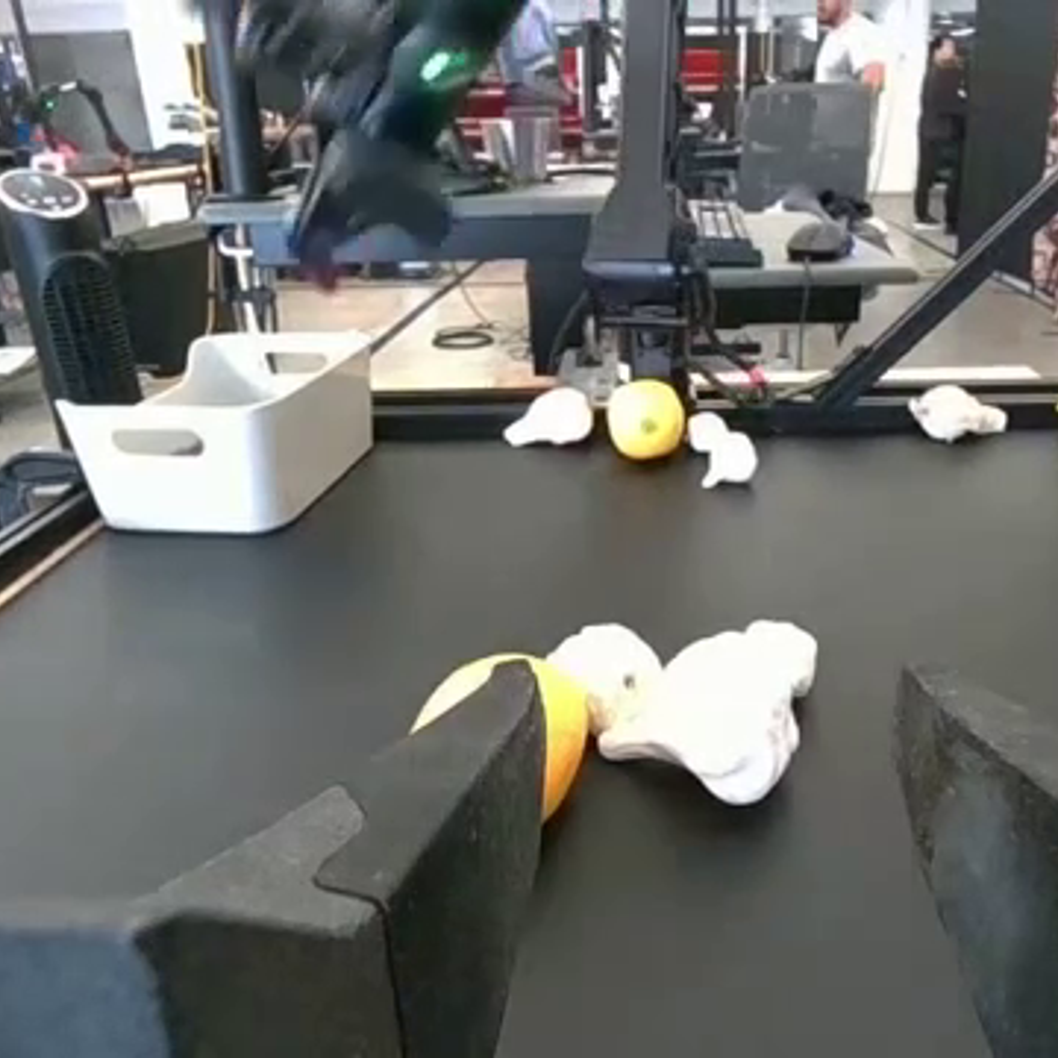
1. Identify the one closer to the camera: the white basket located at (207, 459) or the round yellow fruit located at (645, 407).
The white basket, I think.
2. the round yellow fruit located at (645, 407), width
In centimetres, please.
My estimate is 5 centimetres.
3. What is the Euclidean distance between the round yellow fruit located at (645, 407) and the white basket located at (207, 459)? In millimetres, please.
Somewhere around 289 millimetres.
